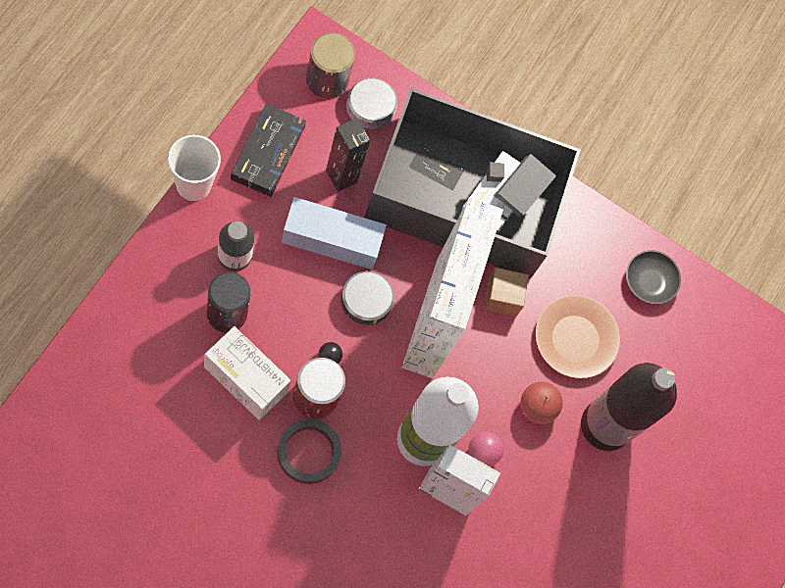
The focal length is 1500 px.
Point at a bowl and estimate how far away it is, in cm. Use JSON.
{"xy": [654, 276], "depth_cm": 255.5}
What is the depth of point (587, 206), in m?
2.582
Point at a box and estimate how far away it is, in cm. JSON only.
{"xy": [268, 150], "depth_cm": 250.1}
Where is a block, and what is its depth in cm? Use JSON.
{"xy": [525, 185], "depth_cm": 245.0}
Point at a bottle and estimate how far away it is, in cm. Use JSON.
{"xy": [235, 246], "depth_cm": 236.9}
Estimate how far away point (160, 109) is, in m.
3.331
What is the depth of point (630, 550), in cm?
240.8
